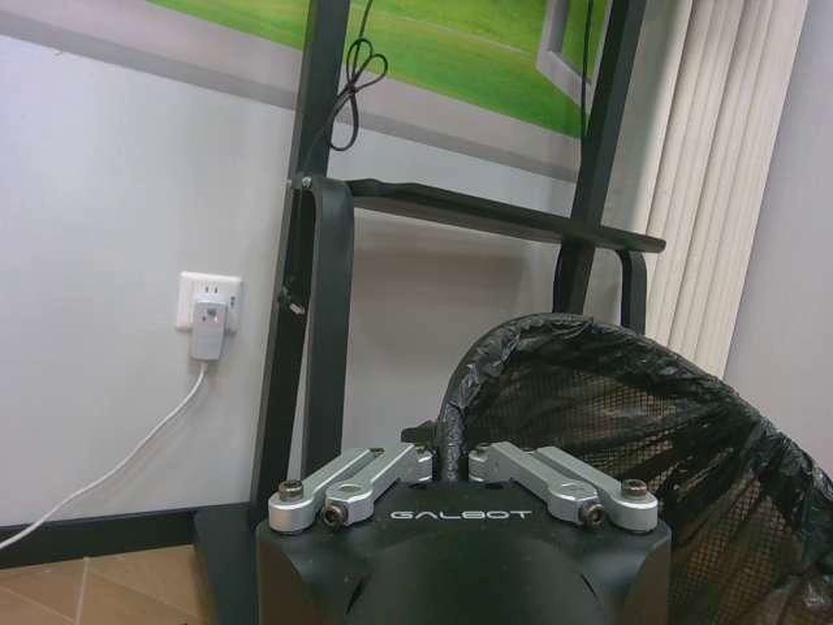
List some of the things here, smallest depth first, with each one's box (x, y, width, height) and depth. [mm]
1. black metal stand: [195, 0, 469, 625], 550 mm
2. white power adapter: [191, 299, 37, 62], 724 mm
3. white wall outlet: [176, 271, 66, 62], 733 mm
4. black cable: [302, 0, 87, 171], 776 mm
5. beige vertical blind: [633, 0, 174, 375], 991 mm

